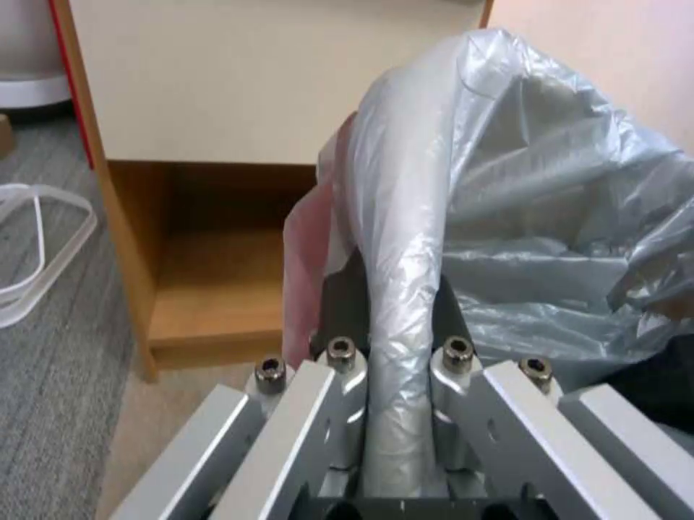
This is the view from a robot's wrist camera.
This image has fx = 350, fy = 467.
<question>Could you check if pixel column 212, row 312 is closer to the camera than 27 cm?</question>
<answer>no</answer>
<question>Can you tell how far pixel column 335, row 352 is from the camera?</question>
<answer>around 9.1 cm</answer>
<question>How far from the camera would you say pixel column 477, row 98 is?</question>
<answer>around 11.6 cm</answer>
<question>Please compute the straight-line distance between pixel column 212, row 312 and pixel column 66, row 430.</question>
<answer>around 21.3 cm</answer>
